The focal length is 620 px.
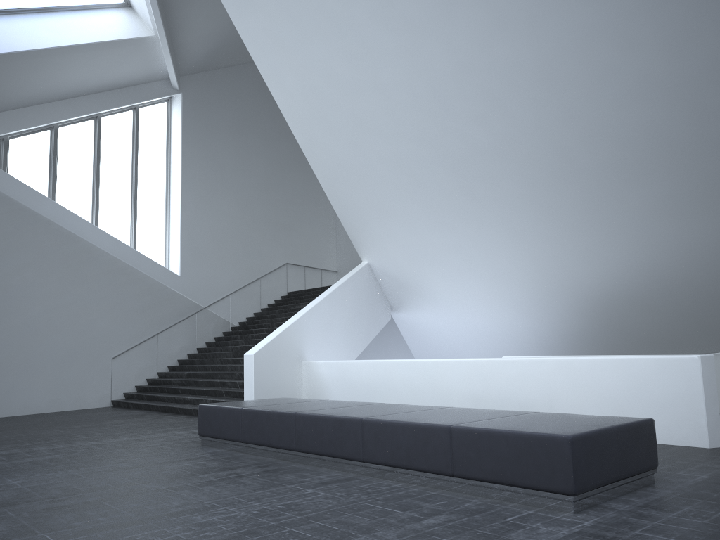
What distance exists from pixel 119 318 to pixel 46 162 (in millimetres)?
4509

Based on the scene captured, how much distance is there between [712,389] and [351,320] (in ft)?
31.3

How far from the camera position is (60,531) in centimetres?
451

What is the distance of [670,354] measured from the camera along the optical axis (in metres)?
12.0

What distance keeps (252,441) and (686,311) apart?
776 cm

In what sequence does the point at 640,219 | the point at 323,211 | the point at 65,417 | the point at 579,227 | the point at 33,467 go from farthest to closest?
the point at 323,211 → the point at 65,417 → the point at 579,227 → the point at 640,219 → the point at 33,467

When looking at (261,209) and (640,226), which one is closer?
(640,226)

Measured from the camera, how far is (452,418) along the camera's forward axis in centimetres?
604

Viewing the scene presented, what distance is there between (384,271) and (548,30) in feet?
31.2

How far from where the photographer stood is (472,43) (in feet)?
30.0

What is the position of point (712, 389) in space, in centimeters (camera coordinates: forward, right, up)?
(747, 423, -143)

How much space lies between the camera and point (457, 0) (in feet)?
28.6

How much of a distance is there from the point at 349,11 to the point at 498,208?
14.5 feet

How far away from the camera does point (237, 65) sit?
2219 cm

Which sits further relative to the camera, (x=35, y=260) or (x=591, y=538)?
(x=35, y=260)

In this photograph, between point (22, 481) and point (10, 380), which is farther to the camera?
point (10, 380)

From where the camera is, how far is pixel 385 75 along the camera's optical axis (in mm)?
10821

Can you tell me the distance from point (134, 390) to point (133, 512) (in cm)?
1310

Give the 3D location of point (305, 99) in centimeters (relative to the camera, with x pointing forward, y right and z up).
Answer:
(1289, -113, 353)

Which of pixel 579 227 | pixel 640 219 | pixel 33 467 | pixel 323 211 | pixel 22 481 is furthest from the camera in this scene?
pixel 323 211

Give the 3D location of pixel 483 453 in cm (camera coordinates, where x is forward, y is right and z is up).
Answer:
(521, 103, -153)

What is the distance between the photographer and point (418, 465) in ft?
18.8

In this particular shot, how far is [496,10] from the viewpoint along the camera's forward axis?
27.7 feet
